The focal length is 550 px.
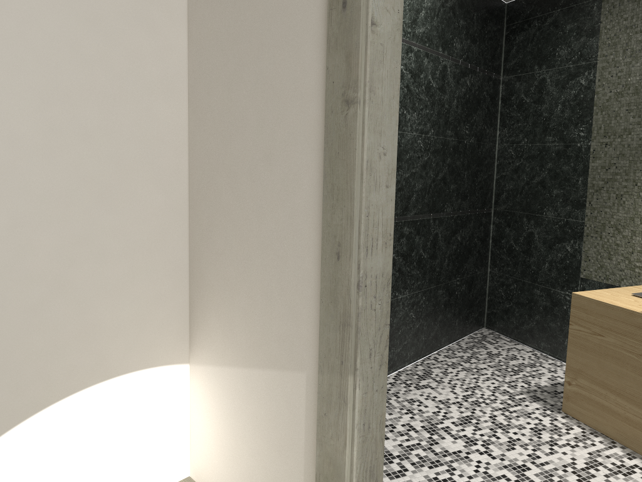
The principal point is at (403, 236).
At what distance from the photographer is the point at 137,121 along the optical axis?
2.07 m

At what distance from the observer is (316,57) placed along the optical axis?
64.5 inches

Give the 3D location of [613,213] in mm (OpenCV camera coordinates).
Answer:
(1418, -156, 3693)

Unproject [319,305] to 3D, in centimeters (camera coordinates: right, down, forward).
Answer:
(-26, 21, 171)

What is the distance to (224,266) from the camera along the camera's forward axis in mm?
2111

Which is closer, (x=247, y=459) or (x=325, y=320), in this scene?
(x=325, y=320)

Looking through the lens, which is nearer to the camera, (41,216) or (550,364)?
(41,216)

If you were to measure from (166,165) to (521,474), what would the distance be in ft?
6.86

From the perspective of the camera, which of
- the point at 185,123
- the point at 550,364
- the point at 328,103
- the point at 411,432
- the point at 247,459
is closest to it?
the point at 328,103

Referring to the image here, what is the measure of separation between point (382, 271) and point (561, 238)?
9.08 ft

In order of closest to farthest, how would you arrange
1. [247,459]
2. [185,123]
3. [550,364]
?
1. [247,459]
2. [185,123]
3. [550,364]

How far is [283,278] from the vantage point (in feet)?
6.03

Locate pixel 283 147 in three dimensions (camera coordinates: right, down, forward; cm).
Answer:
(-39, -29, 179)

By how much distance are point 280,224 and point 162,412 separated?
42.8 inches

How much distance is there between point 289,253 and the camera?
5.91ft

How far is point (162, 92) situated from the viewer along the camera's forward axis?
214cm

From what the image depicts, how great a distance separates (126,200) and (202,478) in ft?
4.02

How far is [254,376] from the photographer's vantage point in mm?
2008

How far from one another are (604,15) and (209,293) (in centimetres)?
315

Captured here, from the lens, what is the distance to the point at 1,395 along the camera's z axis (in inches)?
70.5

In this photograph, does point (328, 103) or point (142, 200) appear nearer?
point (328, 103)

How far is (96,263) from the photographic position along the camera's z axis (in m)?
2.00

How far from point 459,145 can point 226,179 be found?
2.44 m
